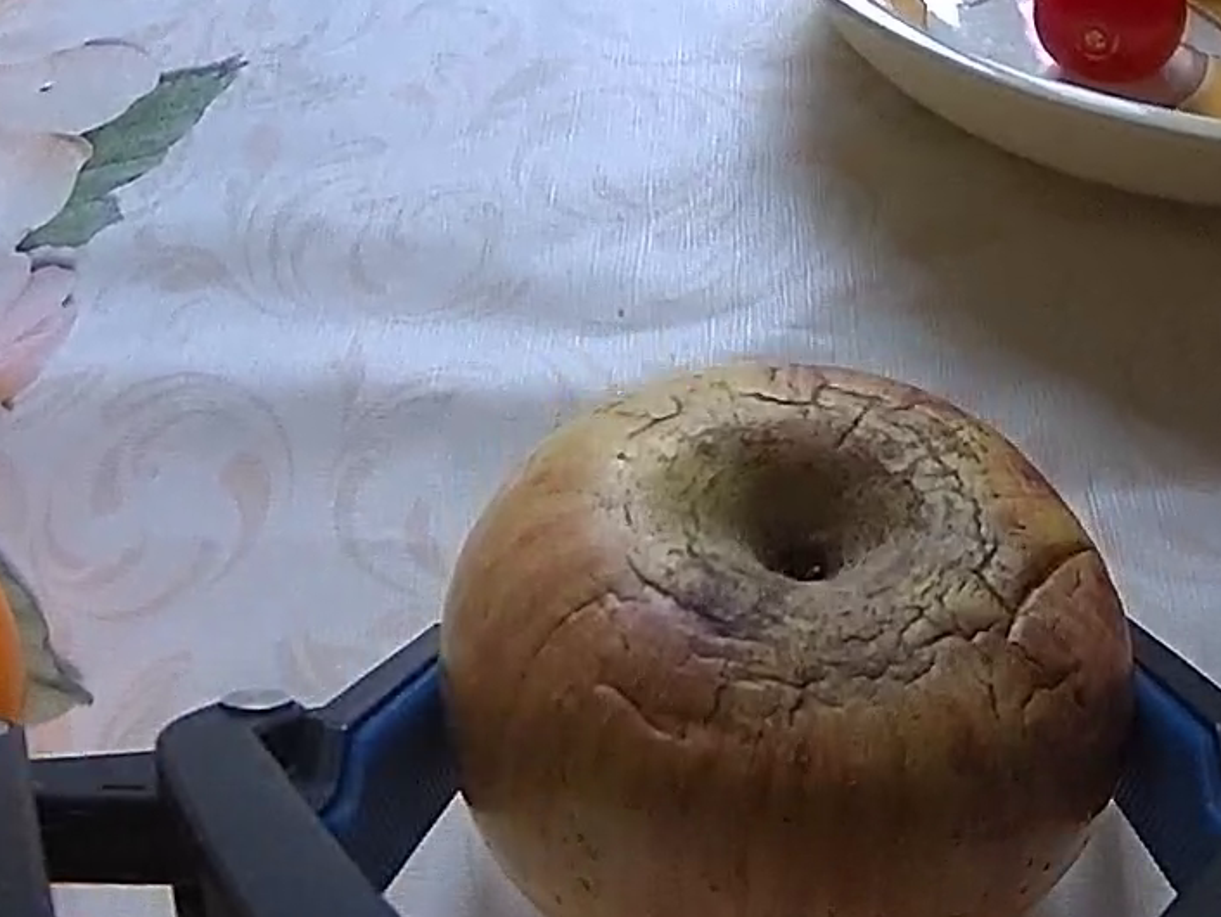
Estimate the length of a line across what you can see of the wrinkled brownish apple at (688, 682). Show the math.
Physical size ≈ 6.2 cm
Edge pixels: (445, 682), (1131, 682)
Apparent size = 1131 − 445 = 686 px
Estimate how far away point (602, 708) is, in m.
0.100
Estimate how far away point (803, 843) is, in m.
0.096
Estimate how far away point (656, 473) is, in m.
0.115
